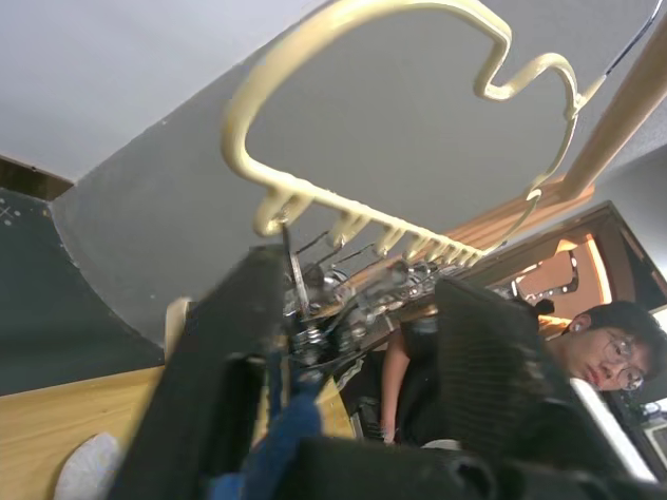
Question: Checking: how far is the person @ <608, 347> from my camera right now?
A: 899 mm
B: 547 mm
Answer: A

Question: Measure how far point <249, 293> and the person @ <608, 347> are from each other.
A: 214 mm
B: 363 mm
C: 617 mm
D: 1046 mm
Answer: D

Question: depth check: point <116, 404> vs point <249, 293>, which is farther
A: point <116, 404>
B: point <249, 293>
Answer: A

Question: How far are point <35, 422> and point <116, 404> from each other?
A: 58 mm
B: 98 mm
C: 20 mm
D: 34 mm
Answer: A

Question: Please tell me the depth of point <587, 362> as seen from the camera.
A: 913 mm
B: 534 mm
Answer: A

